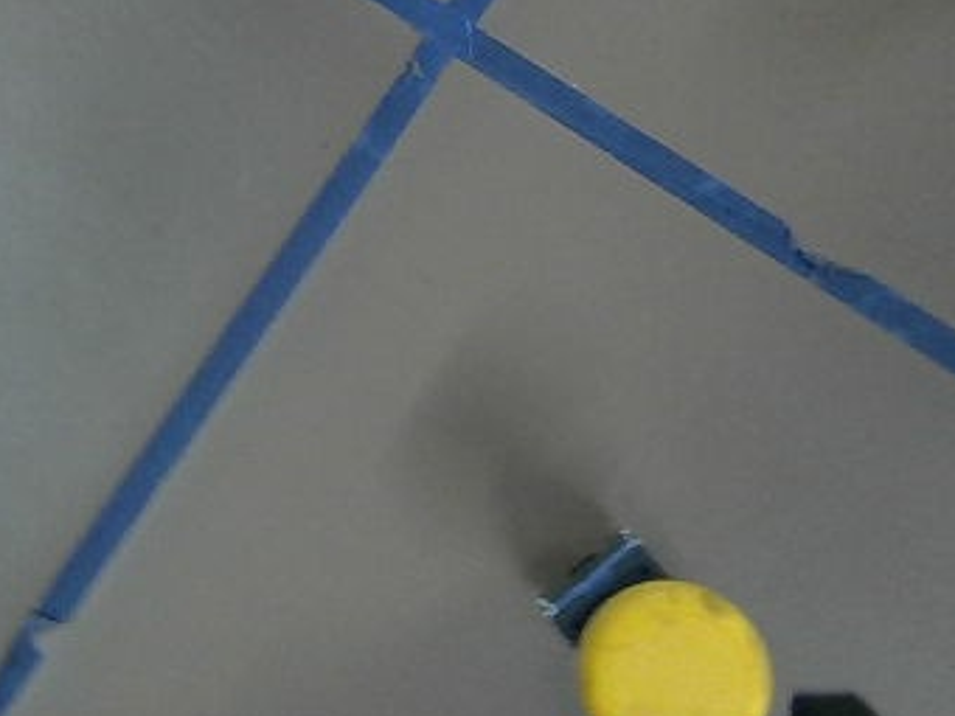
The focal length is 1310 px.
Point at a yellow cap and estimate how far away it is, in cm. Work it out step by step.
Location: (678, 675)
Endpoints: (580, 678), (771, 678)
Apparent span = 771 − 580 = 191 px
True span ≈ 4.0 cm
Depth = focal length × true span / apparent span = 1310 × 4.0 / 191 = 27.4 cm
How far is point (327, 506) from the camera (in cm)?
35.7
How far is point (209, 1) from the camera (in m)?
0.372
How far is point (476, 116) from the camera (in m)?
0.360
